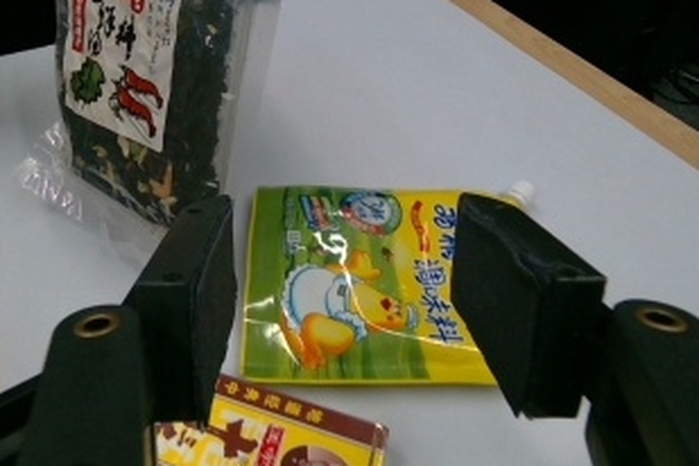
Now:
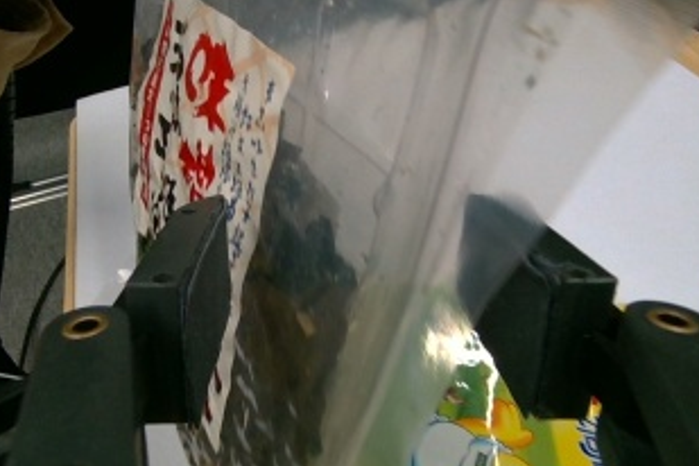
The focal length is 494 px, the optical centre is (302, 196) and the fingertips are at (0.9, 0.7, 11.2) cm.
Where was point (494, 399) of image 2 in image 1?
[351, 249]
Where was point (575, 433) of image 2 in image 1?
[412, 269]
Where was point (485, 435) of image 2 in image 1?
[344, 273]
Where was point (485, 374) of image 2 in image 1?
[344, 233]
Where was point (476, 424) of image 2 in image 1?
[338, 266]
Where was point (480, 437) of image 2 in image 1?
[341, 275]
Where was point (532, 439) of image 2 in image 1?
[380, 274]
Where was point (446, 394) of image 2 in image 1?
[316, 250]
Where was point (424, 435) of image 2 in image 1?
[298, 278]
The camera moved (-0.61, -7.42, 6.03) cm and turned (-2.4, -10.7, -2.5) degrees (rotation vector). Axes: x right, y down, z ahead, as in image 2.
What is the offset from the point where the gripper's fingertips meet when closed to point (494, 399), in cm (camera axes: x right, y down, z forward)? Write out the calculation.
Same point in image 1: (351, 249)
Lens distortion: small
Corrected for the turn = (351, 249) rotated by (2.4, 10.7, 2.5) degrees = (445, 234)
Shift in y = 234 - 399 = -165 px
Pixels from centre = 234 - 196 = 38 px
Depth = (focal length × move down - pixels from centre × move ahead) / shift = (494 × (-7.42) - 38 × 6.03) / (-165) = (-3665.48 - 229.14) / (-165) = -3894.62 / (-165) = 23.6 cm
Right of the camera ≈ 9.3 cm
Down from the camera ≈ 9.8 cm
Offset = (right, down, depth) - fingertips = (9.3, 9.8, 23.6) - (0.9, 0.7, 11.2) = (8.4, 9.1, 12.4) cm
Between the fingers? no
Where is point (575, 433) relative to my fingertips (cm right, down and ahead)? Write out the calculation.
Same point in image 1: (412, 269)
Lens distortion: small
Corrected for the turn = (412, 269) rotated by (2.4, 10.7, 2.5) degrees = (510, 259)
Shift in y = 259 - 433 = -174 px
Pixels from centre = 259 - 196 = 63 px
Depth = (focal length × move down - pixels from centre × move ahead) / shift = (494 × (-7.42) - 63 × 6.03) / (-174) = (-3665.48 - 379.89) / (-174) = -4045.37 / (-174) = 23.2 cm
Right of the camera ≈ 13.0 cm
Down from the camera ≈ 11.3 cm
Offset = (right, down, depth) - fingertips = (13.0, 11.3, 23.2) - (0.9, 0.7, 11.2) = (12.1, 10.6, 12.0) cm
Between the fingers? no
